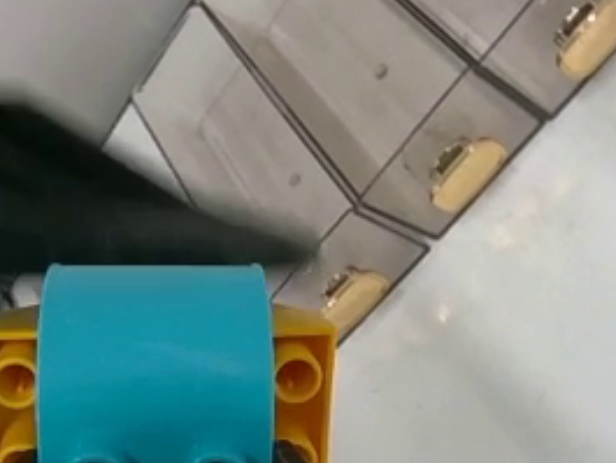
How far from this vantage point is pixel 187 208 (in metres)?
0.173

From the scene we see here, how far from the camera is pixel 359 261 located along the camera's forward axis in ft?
1.519

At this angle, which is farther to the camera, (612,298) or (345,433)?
(345,433)

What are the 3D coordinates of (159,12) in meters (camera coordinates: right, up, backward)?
(-0.129, 0.185, -0.802)

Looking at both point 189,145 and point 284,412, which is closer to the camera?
point 284,412

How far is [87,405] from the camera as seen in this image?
12.0cm

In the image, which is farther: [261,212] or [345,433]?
[261,212]

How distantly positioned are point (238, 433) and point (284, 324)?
0.090 feet

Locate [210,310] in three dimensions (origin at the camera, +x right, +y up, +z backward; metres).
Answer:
(-0.014, -0.011, -0.130)

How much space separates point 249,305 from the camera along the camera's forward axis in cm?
13.2

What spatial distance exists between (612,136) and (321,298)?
152 millimetres

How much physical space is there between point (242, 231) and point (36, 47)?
64.2 centimetres

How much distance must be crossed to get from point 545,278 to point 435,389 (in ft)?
0.246

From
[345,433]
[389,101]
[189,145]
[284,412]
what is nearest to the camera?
[284,412]

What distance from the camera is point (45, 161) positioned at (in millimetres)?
187

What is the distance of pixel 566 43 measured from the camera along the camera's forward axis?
0.425 meters

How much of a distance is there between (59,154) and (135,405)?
8.3 cm

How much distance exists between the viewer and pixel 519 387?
43.0 centimetres

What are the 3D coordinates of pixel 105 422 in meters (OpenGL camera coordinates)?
(-0.027, -0.026, -0.121)

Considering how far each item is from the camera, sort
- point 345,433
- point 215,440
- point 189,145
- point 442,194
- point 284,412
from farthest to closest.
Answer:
point 189,145 > point 345,433 > point 442,194 > point 284,412 > point 215,440

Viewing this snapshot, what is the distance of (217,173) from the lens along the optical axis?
0.626m

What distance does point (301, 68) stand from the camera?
1.963 ft

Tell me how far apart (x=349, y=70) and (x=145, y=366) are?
0.462 metres
